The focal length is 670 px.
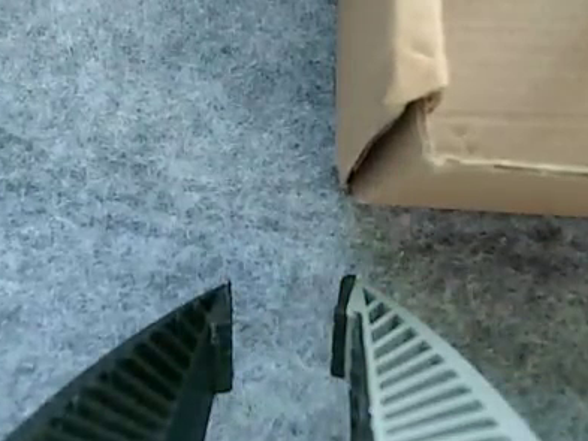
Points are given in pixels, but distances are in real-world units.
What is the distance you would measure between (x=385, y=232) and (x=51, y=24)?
0.09 m

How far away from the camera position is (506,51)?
5.83 inches

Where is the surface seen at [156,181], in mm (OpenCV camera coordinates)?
(-29, -8, 142)

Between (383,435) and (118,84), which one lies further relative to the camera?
(118,84)

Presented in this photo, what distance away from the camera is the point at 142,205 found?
0.14 metres

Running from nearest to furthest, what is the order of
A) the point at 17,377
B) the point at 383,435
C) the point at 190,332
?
the point at 383,435
the point at 190,332
the point at 17,377

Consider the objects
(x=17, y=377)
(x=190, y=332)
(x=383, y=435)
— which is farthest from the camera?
(x=17, y=377)

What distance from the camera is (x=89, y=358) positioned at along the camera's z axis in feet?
0.45

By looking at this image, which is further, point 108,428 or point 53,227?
point 53,227

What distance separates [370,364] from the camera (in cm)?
10.0

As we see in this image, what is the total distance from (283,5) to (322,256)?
0.184 feet

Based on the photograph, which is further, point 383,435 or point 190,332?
point 190,332

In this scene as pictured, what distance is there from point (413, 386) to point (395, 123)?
0.04 m

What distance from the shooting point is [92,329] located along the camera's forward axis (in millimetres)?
138

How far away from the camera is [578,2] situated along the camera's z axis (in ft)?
0.49

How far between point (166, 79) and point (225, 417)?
72 millimetres

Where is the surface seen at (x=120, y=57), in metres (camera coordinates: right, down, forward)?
(-0.038, -0.035, 0.145)

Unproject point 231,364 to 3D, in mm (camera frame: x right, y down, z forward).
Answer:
(-11, 25, 119)

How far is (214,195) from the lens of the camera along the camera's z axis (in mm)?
143

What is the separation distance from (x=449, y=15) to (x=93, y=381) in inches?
4.16

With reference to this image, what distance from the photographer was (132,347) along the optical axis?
0.353ft

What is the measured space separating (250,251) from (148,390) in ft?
0.16

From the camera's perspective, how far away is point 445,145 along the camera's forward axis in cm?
14.5
